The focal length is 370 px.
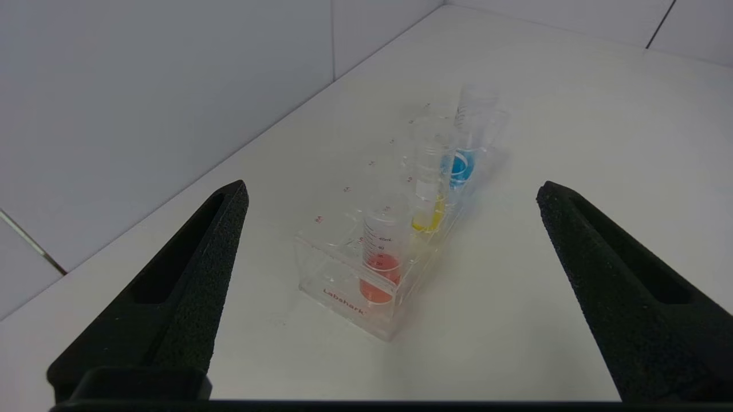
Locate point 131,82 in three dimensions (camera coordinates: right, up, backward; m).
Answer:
(-0.189, 0.100, -0.301)

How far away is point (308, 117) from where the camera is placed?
0.484m

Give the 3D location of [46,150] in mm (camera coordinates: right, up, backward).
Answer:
(-232, 39, -268)

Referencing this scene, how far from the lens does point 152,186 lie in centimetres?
35.9

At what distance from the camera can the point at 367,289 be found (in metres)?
0.261

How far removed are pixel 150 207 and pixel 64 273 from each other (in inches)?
3.49

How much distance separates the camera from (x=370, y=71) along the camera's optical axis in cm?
57.1

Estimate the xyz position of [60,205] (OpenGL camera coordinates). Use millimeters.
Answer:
(-241, -2, -293)

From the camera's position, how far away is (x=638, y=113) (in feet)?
1.674

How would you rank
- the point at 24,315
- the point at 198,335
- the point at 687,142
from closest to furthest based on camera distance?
the point at 198,335, the point at 24,315, the point at 687,142

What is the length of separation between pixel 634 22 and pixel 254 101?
25.64 inches

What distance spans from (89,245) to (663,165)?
0.617 meters

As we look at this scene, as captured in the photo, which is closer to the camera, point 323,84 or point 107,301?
point 107,301

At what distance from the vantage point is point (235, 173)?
408mm

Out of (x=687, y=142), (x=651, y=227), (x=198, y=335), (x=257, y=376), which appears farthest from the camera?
(x=687, y=142)

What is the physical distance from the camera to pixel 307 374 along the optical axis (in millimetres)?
268

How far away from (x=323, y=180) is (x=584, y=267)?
33.1 centimetres

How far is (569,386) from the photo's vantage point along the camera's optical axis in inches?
10.41

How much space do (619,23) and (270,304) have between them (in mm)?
737

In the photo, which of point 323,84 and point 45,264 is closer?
point 45,264

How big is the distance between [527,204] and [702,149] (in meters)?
0.270

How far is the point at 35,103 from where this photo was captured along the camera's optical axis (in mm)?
251

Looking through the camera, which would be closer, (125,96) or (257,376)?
(257,376)
